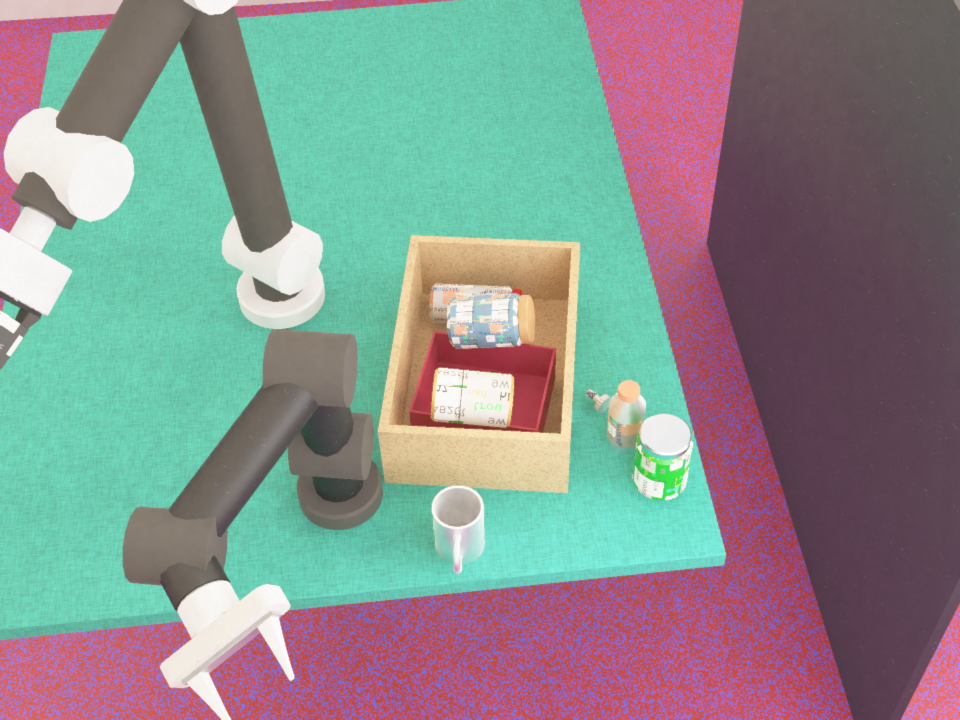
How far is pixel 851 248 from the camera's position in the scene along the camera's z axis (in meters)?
2.188

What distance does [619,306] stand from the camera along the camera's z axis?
206.7cm

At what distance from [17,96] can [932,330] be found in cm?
274.9

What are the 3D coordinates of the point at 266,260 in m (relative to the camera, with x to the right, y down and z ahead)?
(-0.320, -0.149, 1.954)

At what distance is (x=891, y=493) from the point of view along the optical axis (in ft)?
6.919

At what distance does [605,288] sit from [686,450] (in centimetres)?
41.8

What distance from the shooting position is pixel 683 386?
294.3cm

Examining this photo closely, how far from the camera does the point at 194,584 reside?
1482 millimetres

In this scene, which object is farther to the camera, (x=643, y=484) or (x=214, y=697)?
(x=643, y=484)

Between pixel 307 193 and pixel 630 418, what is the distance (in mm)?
766

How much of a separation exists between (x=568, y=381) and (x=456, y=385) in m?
0.159

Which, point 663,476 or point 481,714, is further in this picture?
point 481,714

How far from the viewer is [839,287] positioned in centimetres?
226.8

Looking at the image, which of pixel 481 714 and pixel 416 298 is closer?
pixel 416 298

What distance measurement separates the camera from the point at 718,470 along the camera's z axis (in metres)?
2.792

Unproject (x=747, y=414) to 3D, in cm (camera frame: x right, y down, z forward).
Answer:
(59.2, 12.1, 288.8)

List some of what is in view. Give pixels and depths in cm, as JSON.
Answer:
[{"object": "can", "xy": [472, 397], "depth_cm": 177.8}, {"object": "mug", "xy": [458, 513], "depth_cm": 178.9}]

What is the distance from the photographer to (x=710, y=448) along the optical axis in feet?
9.285
